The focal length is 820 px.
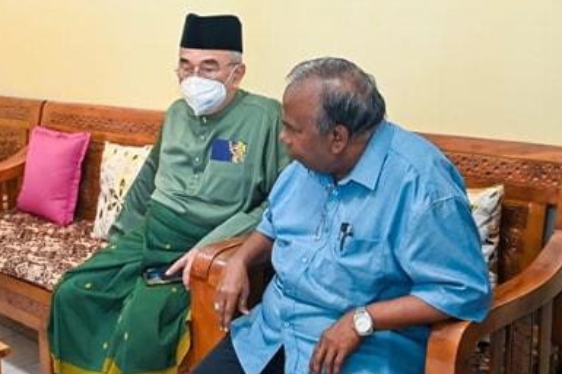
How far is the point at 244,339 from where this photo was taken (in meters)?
1.91

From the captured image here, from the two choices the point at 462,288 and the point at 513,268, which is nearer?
the point at 462,288

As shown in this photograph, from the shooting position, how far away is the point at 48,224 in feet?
10.3

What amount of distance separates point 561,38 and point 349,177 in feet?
2.57

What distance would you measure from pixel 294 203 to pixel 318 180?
89 millimetres

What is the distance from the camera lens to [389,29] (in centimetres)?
248

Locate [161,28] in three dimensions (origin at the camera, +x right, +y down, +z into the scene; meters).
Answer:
(-0.46, -0.60, 3.08)

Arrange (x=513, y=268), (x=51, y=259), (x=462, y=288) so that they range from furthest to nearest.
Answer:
(x=51, y=259) → (x=513, y=268) → (x=462, y=288)

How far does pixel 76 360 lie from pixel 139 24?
1.42 m

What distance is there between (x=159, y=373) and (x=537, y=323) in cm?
95

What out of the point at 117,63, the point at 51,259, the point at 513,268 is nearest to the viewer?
the point at 513,268

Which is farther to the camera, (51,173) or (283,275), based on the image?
(51,173)

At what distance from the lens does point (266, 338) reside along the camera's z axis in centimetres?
187

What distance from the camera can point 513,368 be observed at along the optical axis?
1993 millimetres

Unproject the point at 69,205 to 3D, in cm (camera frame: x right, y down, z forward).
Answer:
(-83, 7, 315)

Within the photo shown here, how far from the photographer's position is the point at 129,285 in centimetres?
235

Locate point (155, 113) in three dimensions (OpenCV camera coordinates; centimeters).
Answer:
(-46, -27, 298)

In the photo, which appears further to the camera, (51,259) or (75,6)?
(75,6)

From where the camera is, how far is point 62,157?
3.14 metres

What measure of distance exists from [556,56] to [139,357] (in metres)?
1.32

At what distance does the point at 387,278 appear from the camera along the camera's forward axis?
1.75m

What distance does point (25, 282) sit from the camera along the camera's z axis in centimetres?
264

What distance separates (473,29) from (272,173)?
26.2 inches
